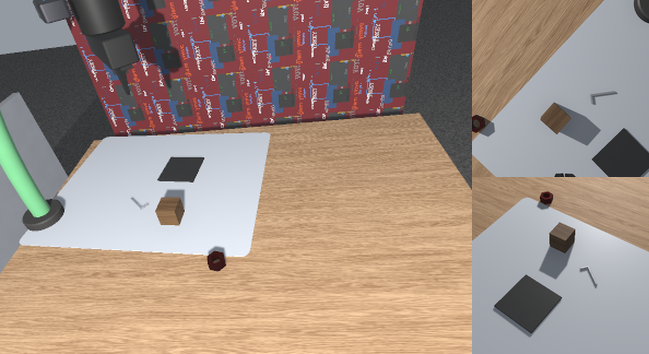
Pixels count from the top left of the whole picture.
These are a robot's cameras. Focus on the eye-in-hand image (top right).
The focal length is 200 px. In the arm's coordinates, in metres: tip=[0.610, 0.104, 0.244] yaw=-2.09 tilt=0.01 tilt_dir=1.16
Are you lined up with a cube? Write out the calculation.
Cube: at (555, 118)
Where the gripper would land: (551, 119)
Offset right in the picture ~ 0.008 m
Offset up in the picture ~ 0.001 m
Picture right, in the arm's axes = (cos(yaw), sin(yaw)) = (cos(-2.09), sin(-2.09)) = (-0.496, -0.868)
Picture up, in the arm's axes = (-sin(yaw), cos(yaw)) = (0.868, -0.496)
Move = offset right * picture right + offset up * picture up = 0.008 * (-0.496, -0.868) + 0.001 * (0.868, -0.496) = (-0.003, -0.007) m
Goal = tip + move = (0.610, 0.104) + (-0.003, -0.007) = (0.607, 0.097) m
Length of the move = sqrt((-0.003)**2 + (-0.007)**2) = 0.008 m
Lined up (within 0.02 m)? 0.008 < 0.02, so yes
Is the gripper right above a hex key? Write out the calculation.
Hex key: at (600, 94)
Where the gripper would land: (551, 119)
Offset right in the picture ~ 0.106 m
Offset up in the picture ~ 0.049 m
Picture right, in the arm's axes = (cos(yaw), sin(yaw)) = (cos(-2.09), sin(-2.09)) = (-0.496, -0.868)
Picture up, in the arm's axes = (-sin(yaw), cos(yaw)) = (0.868, -0.496)
Move = offset right * picture right + offset up * picture up = 0.106 * (-0.496, -0.868) + 0.049 * (0.868, -0.496) = (-0.010, -0.116) m
Goal = tip + move = (0.610, 0.104) + (-0.010, -0.116) = (0.600, -0.012) m
Length of the move = sqrt((-0.010)**2 + (-0.116)**2) = 0.116 m
Lined up (within 0.02 m)? 0.116 >= 0.02, so no
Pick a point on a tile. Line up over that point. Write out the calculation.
Tile: at (623, 157)
Where the gripper would land: (551, 119)
Offset right in the picture ~ 0.158 m
Offset up in the picture ~ -0.085 m
Picture right, in the arm's axes = (cos(yaw), sin(yaw)) = (cos(-2.09), sin(-2.09)) = (-0.496, -0.868)
Picture up, in the arm's axes = (-sin(yaw), cos(yaw)) = (0.868, -0.496)
Move = offset right * picture right + offset up * picture up = 0.158 * (-0.496, -0.868) + (-0.085) * (0.868, -0.496) = (-0.152, -0.095) m
Goal = tip + move = (0.610, 0.104) + (-0.152, -0.095) = (0.458, 0.009) m
Length of the move = sqrt((-0.152)**2 + (-0.095)**2) = 0.179 m
Lined up to begin with (within 0.02 m)? 0.179 >= 0.02, so no
